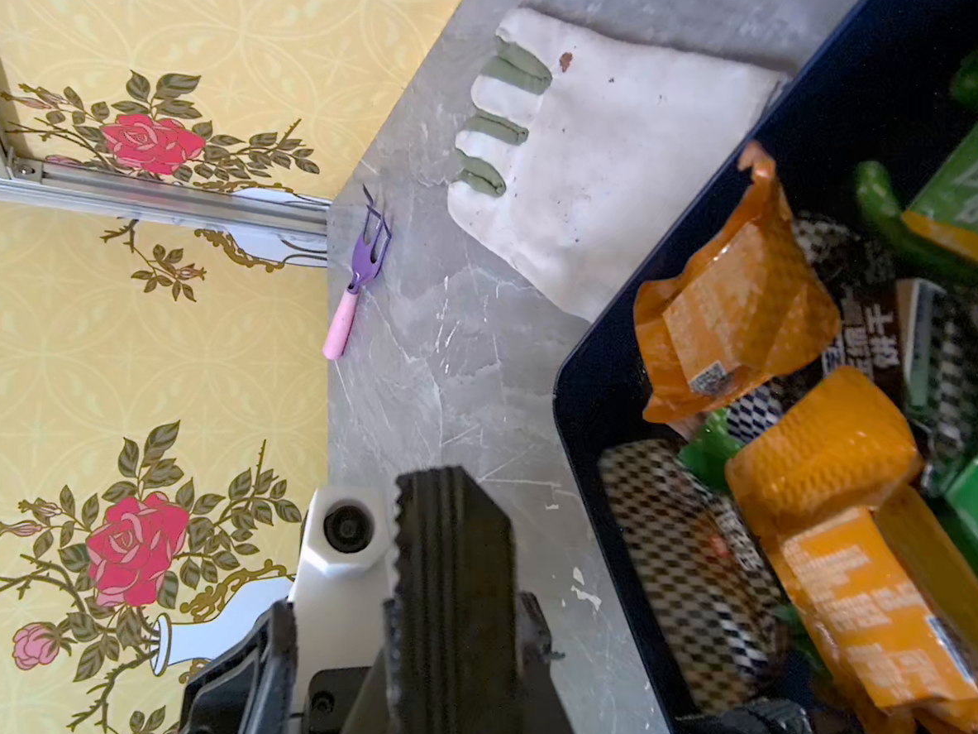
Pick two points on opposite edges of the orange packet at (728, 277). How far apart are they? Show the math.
Actual span ≈ 5.6 cm
Opposite edges: (634, 318), (798, 248)
Apparent span = sqrt((798 - 634)^2 + (318 - 248)^2) = 178 px
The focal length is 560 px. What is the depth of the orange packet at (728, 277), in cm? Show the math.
Depth = focal length * actual span / apparent span = 560 * 5.6 / 178 = 17.6 cm
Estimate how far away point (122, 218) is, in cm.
77.8
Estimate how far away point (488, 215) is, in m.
0.400
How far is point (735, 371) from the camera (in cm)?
16.6
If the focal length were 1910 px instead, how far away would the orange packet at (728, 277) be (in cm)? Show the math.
Depth = focal length * actual span / apparent span = 1910 * 5.6 / 178 = 60.1 cm
